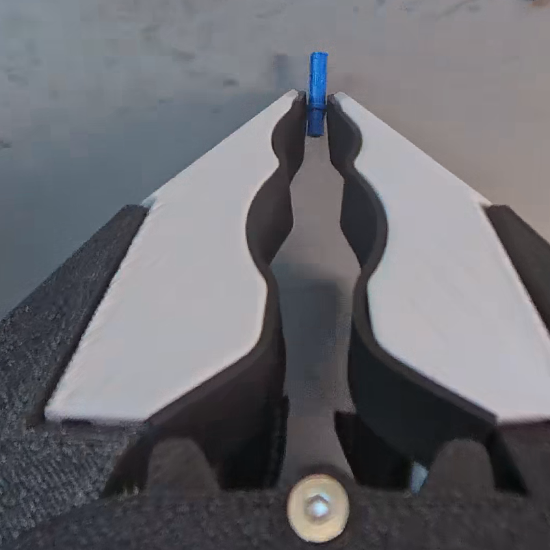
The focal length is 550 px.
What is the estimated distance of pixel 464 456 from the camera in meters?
0.06

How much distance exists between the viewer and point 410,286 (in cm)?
8.1

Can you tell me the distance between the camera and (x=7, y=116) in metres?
0.16

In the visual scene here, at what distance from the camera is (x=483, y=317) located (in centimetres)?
7.6

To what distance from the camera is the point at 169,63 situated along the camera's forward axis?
0.509ft

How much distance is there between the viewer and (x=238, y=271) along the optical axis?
0.09m

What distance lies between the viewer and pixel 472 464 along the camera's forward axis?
0.205 feet

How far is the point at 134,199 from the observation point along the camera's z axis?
0.517ft

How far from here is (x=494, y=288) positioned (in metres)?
0.08
